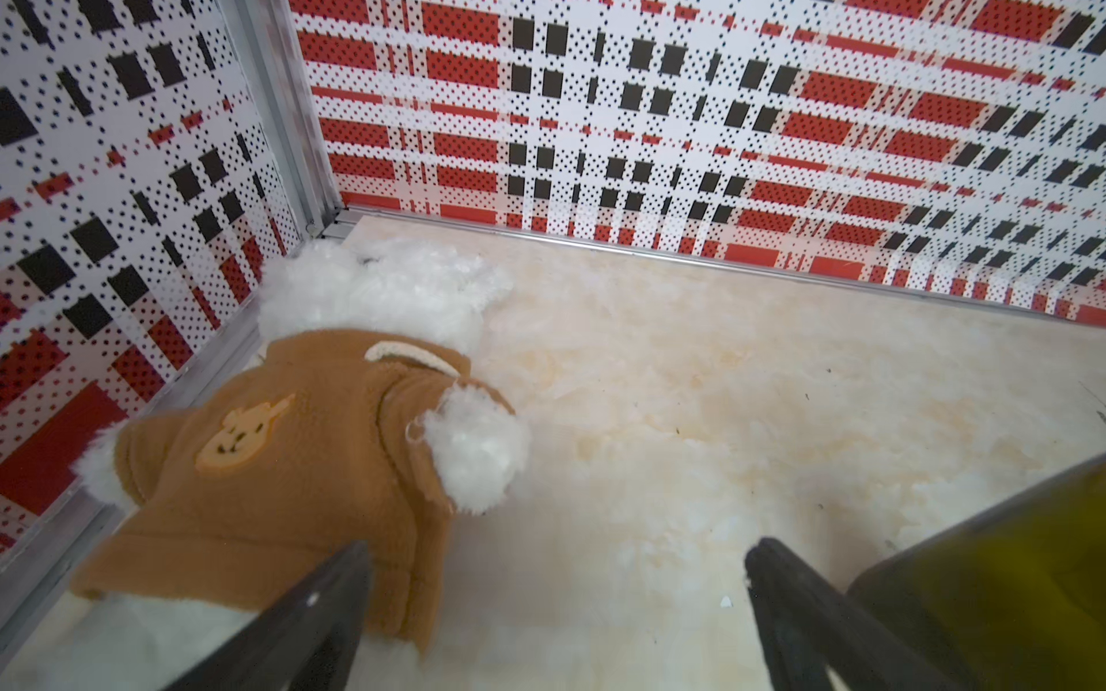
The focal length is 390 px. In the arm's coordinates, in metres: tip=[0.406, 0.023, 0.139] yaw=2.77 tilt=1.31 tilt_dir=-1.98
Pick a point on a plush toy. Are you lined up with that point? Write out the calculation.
Plush toy: pixel (355, 440)
Going straight down, the gripper lands at: (526, 676)
Offset right in the picture ≈ -0.072 m
Offset up in the picture ≈ 0.047 m
Picture right, in the arm's axes = (cos(yaw), sin(yaw)) = (cos(2.77), sin(2.77)) = (-0.932, 0.363)
Picture up, in the arm's axes = (-sin(yaw), cos(yaw)) = (-0.363, -0.932)
Move = offset right * picture right + offset up * picture up = -0.072 * (-0.932, 0.363) + 0.047 * (-0.363, -0.932) = (0.050, -0.070) m
Target = tip + move = (0.406, 0.023) + (0.050, -0.070) = (0.456, -0.047) m
Length of the move = sqrt(0.050^2 + (-0.070)^2) = 0.086 m
Lined up (within 0.02 m)? 0.086 >= 0.02, so no
